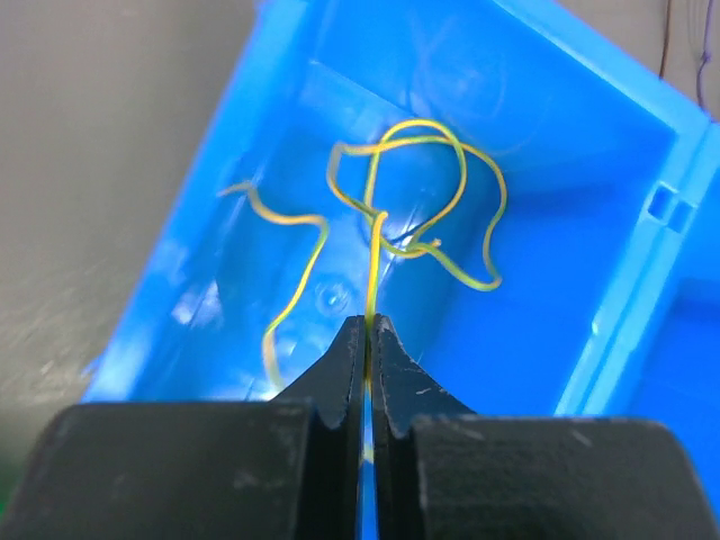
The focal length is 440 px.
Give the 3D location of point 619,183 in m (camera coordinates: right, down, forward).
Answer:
(0.101, -0.035, 0.174)

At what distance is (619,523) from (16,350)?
26.4cm

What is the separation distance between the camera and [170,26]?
0.215m

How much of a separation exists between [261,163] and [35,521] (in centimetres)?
21.1

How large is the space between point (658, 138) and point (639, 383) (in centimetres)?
19.9

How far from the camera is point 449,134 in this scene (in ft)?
0.777

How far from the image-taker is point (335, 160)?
23.5 cm

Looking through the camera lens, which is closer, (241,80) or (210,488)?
(210,488)

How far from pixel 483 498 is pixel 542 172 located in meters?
0.220

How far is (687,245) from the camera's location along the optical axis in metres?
0.245

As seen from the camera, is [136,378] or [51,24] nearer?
[136,378]

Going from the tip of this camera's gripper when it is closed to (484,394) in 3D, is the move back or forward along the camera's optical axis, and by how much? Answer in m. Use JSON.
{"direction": "forward", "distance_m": 0.046}

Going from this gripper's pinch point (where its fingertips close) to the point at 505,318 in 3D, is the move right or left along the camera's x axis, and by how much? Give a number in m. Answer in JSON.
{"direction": "right", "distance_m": 0.064}

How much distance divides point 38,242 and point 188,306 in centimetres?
7.6

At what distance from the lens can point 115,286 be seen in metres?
0.220

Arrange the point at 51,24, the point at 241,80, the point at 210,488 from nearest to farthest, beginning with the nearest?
1. the point at 210,488
2. the point at 241,80
3. the point at 51,24

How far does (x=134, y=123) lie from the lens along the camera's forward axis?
0.215 meters

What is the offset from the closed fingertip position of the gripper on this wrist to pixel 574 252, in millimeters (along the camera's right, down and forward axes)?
(85, -27, 32)

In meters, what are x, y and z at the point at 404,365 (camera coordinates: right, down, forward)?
(0.009, 0.021, 0.099)

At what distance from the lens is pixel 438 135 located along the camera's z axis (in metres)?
0.243

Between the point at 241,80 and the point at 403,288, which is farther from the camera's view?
the point at 403,288

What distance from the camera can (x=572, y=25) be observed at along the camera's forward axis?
142 millimetres

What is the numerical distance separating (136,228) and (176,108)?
6.4 cm

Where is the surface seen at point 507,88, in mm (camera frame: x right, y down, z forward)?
(57, -73, 176)

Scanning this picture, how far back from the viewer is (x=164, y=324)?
0.126 m

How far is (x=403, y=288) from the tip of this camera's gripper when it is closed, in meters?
0.105

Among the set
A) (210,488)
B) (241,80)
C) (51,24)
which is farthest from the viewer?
(51,24)
